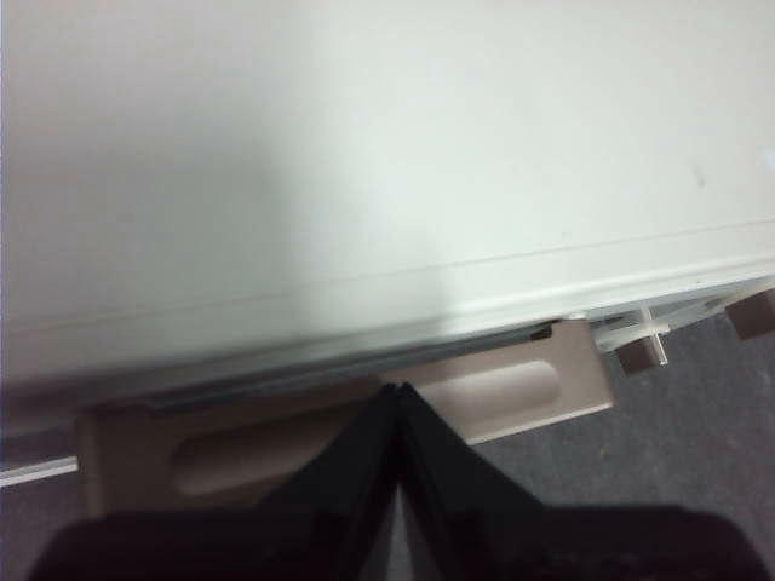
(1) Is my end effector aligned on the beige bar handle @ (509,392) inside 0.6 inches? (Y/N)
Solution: N
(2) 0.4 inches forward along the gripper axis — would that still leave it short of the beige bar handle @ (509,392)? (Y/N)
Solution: Y
